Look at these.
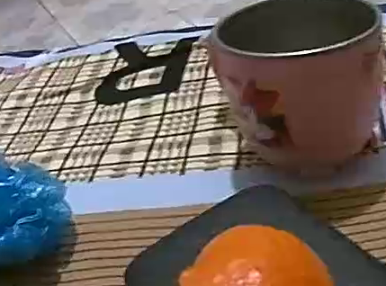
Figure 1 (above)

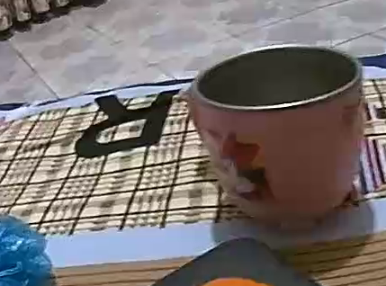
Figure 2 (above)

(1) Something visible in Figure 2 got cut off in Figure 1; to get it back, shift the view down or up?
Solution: Up
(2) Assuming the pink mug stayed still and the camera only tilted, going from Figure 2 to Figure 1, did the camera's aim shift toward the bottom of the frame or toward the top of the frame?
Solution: Toward the bottom of the frame
